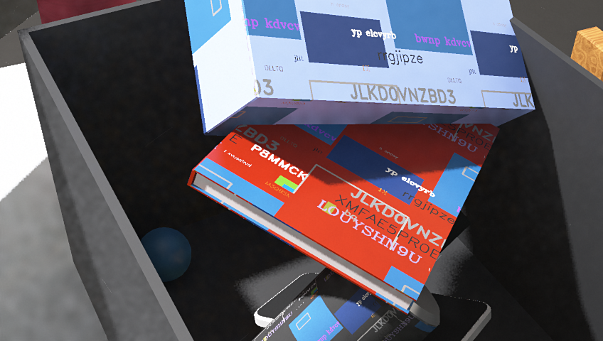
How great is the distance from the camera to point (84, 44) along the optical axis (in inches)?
22.96

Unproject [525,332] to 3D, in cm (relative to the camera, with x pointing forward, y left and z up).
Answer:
(64.9, -16.9, -12.2)

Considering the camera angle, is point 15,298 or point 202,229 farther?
point 202,229

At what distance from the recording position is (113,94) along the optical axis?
24.35 inches

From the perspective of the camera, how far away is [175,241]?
66.3 centimetres

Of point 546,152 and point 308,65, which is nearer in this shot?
point 308,65

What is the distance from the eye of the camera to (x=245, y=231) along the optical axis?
72.8 cm

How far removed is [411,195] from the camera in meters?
0.490

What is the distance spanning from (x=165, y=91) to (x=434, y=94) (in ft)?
0.722

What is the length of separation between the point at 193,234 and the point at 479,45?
301 mm

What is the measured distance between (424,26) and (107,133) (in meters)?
0.252

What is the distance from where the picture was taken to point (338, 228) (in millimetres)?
447

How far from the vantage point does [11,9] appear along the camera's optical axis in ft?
2.521

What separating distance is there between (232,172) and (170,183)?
25.4cm

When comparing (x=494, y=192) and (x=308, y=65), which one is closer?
(x=308, y=65)

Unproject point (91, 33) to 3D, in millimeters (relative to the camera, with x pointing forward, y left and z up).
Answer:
(580, 142, 93)

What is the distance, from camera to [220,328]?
649 millimetres

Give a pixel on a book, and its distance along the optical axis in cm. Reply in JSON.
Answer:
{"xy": [352, 193], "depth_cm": 47.3}
